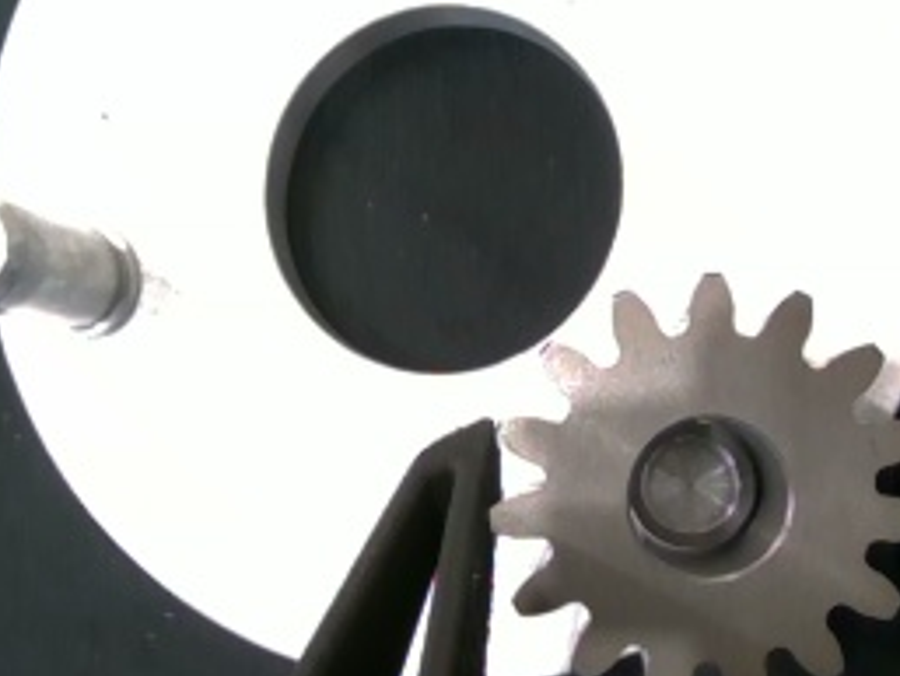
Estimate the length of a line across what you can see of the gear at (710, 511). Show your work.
Physical size ≈ 3.7 cm
Edge pixels: (710, 274), (710, 663)
Apparent size = 663 − 274 = 389 px
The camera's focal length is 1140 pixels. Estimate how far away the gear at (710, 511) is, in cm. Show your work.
Depth = focal length × physical size / apparent size = 1140 × 3.7 / 389 = 10.8 cm
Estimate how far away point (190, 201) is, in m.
0.159
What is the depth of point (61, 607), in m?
0.173
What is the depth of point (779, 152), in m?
0.148
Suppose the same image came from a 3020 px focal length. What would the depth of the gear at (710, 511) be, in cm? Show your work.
Depth = focal length × physical size / apparent size = 3020 × 3.7 / 389 = 28.7 cm
